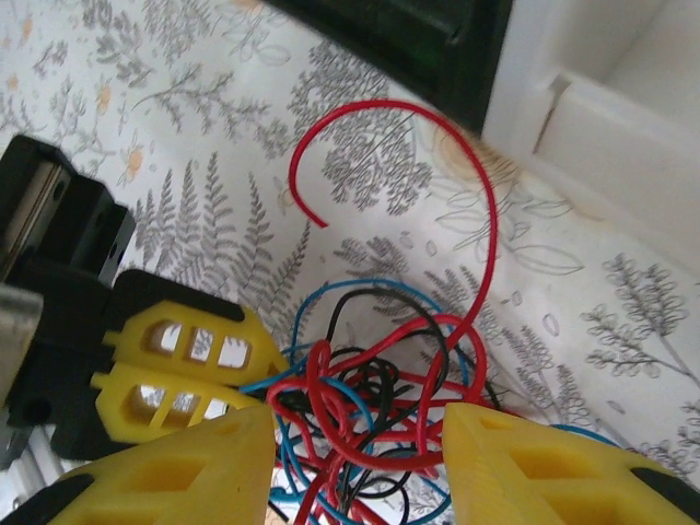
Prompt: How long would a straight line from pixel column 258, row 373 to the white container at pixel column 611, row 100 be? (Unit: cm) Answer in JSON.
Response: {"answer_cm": 12.1}

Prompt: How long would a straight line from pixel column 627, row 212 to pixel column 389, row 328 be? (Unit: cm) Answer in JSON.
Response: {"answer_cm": 9.3}

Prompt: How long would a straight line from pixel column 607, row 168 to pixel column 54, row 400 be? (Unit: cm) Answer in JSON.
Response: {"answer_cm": 14.6}

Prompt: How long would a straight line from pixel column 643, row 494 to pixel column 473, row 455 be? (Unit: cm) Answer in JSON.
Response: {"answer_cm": 2.5}

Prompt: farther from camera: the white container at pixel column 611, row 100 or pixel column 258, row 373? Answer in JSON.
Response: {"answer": "pixel column 258, row 373"}

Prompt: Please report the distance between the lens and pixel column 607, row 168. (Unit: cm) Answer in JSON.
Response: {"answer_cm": 9.4}

